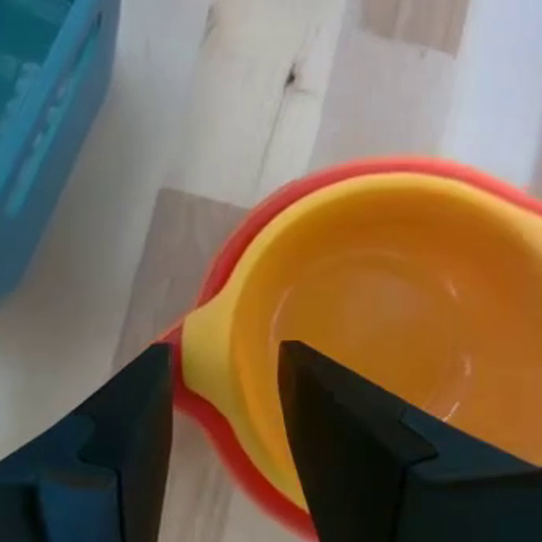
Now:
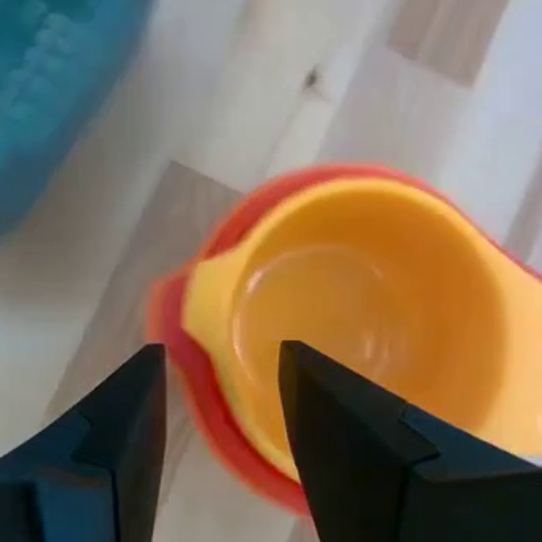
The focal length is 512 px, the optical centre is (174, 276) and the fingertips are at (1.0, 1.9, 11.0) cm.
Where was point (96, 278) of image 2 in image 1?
[110, 327]
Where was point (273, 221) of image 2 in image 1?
[272, 240]
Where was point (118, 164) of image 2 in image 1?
[111, 201]
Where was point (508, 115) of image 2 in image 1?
[501, 75]
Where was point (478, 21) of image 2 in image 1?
out of view
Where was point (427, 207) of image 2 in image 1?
[441, 191]
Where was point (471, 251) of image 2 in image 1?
[499, 223]
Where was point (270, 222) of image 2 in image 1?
[269, 242]
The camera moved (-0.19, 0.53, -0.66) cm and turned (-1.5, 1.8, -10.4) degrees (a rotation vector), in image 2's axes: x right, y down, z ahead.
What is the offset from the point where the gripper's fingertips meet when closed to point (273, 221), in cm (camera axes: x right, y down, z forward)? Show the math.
In image 1: (272, 240)
Lens distortion: small
Without the rotation = (272, 240) rotated by (1.5, -1.8, 10.4) degrees = (262, 244)
Shift in y = 244 - 221 = 23 px
Pixels from centre = 244 - 276 = -32 px
Depth = (focal length * move down - pixels from centre * move ahead) / shift = (512 * 0.53 - (-32) * (-0.66)) / 23 = (271.36 - 21.12) / 23 = 250.24 / 23 = 10.9 cm
Right of the camera = (x - centre x) * depth / focal length = (273 - 174) * 10.9 / 512 = 2.1 cm
Down from the camera = (y - centre y) * depth / focal length = (221 - 276) * 10.9 / 512 = -1.2 cm
From the fingertips = (right, down, depth) - fingertips = (2.1, -1.2, 10.9) - (1.0, 1.9, 11.0) = (1.1, -3.1, -0.1) cm
Between the fingers? no
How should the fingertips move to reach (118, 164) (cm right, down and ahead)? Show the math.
In image 1: (111, 201)
Lens distortion: small
Without the rotation = (111, 201) rotated by (1.5, -1.8, 10.4) degrees = (110, 175)
Shift in y = 175 - 164 = 11 px
Pixels from centre = 175 - 276 = -101 px
Depth = (focal length * move down - pixels from centre * move ahead) / shift = (512 * 0.53 - (-101) * (-0.66)) / 11 = (271.36 - 66.66) / 11 = 204.7 / 11 = 18.6 cm
Right of the camera = (x - centre x) * depth / focal length = (118 - 174) * 18.6 / 512 = -2.0 cm
Down from the camera = (y - centre y) * depth / focal length = (164 - 276) * 18.6 / 512 = -4.1 cm
From the fingertips = (right, down, depth) - fingertips = (-2.0, -4.1, 18.6) - (1.0, 1.9, 11.0) = (-3.0, -6.0, 7.6) cm
Between the fingers? no
